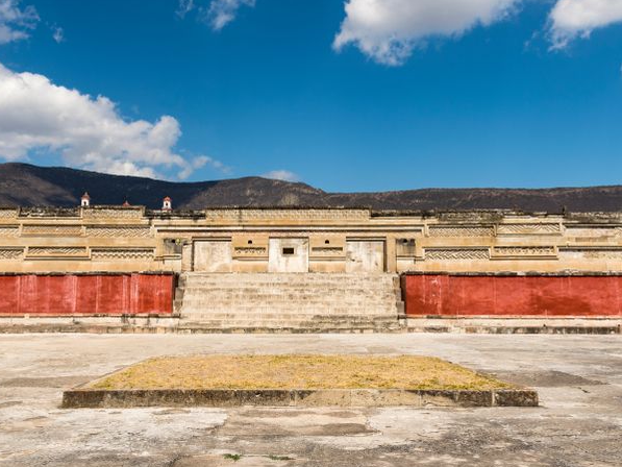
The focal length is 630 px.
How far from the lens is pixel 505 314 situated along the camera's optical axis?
867 inches

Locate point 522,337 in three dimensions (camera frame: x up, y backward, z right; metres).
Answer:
(-2.99, -18.77, 6.10)

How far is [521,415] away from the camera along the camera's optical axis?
24.2ft

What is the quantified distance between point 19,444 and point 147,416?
1.57 meters

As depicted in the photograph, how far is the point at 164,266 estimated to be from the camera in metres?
28.1

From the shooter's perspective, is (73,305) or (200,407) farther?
(73,305)

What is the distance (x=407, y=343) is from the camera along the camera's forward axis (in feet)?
52.4

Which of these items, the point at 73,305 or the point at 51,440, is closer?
the point at 51,440

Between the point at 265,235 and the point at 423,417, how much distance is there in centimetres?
2196

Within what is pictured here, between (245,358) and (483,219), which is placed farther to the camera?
(483,219)

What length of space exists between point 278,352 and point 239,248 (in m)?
15.6

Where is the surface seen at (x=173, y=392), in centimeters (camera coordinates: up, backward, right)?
(-195, -776, -170)

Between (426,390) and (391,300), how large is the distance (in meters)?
14.7

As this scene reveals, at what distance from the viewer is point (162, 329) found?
20.0 m

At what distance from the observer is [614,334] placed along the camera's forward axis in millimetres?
19994

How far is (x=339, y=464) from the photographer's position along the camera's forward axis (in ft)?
17.5

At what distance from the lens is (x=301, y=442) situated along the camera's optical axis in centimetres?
607

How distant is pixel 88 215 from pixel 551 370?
2262 cm

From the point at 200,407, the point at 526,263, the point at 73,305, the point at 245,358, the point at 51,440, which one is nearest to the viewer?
the point at 51,440

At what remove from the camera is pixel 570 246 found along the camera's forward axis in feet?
94.6

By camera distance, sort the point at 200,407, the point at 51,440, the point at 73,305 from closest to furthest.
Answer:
the point at 51,440, the point at 200,407, the point at 73,305

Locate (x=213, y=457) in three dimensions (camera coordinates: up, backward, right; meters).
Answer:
(-1.93, -5.51, -0.85)

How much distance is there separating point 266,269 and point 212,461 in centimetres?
2339
